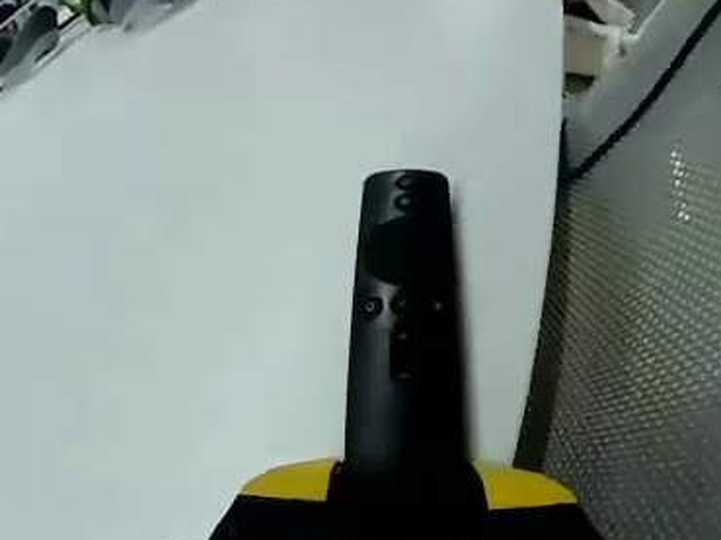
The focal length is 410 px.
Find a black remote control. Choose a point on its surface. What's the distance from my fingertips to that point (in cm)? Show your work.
Where the fingertips would meet: at (401, 413), depth ≈ 12.4 cm
Black remote control: at (404, 476), depth ≈ 9.8 cm
Ahead = object depth - fingertip depth = 9.8 - 12.4 = -2.6 cm
Right of the fingertips ≈ 0.1 cm
Down from the fingertips ≈ 0.8 cm
Straight-line distance = sqrt(ahead^2 + right^2 + down^2) = sqrt((-2.6)^2 + 0.1^2 + 0.8^2) = 2.7 cm
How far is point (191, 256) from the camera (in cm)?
17.3
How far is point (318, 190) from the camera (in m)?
0.192
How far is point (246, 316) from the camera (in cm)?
15.6
